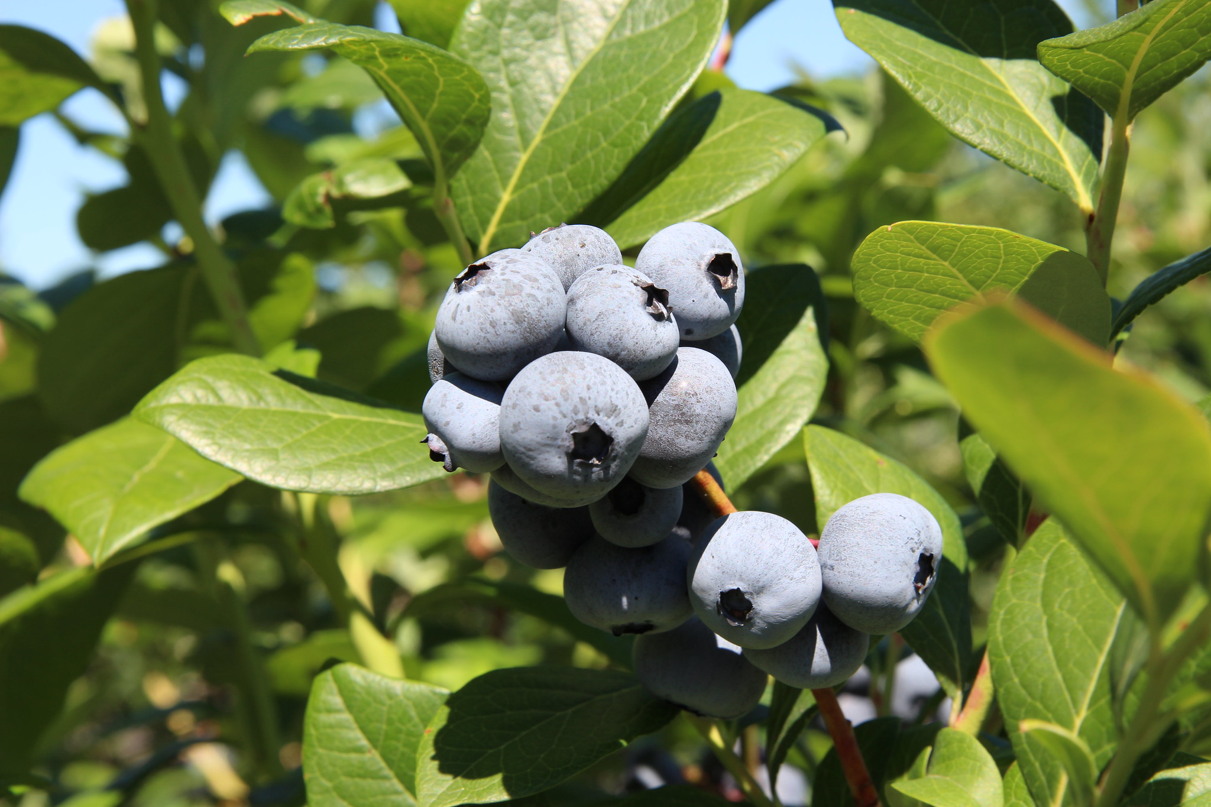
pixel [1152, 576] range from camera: 0.11 m
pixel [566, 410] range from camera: 0.12 m
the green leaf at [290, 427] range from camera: 0.16 m
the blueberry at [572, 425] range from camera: 0.12 m
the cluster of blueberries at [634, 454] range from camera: 0.13 m
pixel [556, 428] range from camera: 0.12 m
